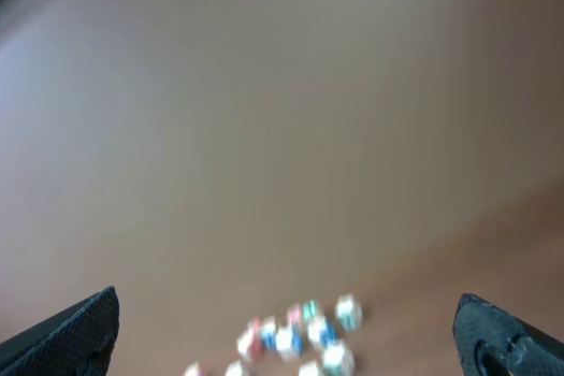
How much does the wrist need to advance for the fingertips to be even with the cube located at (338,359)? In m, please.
0.256 meters
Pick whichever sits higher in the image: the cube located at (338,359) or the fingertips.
the fingertips
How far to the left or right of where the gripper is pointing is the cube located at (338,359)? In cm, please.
right by 6.9 centimeters
